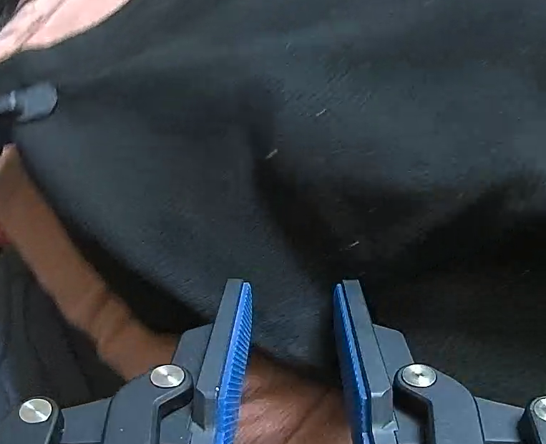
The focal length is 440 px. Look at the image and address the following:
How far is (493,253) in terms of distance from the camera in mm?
123

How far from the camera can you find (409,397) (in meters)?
0.079

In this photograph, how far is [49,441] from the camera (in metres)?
0.066

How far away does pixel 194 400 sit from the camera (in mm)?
82

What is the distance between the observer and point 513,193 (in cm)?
11.4

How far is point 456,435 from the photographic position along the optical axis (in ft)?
0.220

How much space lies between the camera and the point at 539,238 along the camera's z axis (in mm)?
113

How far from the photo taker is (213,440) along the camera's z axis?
7.5 centimetres

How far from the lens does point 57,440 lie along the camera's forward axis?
69mm
